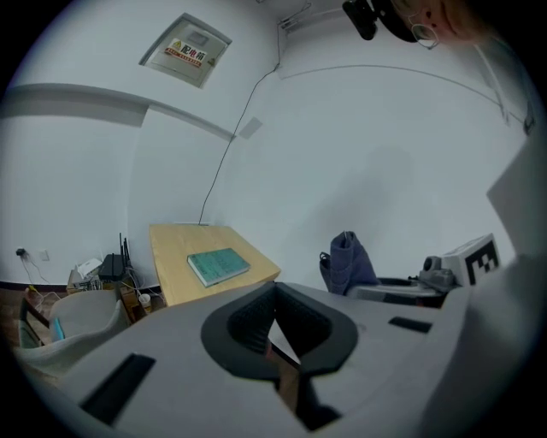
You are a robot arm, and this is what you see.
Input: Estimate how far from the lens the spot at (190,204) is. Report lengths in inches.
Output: About 36.0 inches
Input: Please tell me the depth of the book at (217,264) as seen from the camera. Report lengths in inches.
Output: About 20.7 inches
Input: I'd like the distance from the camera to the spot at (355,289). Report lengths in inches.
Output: About 4.4 inches
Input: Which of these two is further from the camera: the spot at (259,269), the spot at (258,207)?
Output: The spot at (258,207)
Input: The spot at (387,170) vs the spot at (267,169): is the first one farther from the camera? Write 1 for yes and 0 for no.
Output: 0
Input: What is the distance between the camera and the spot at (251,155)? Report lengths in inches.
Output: About 38.0 inches
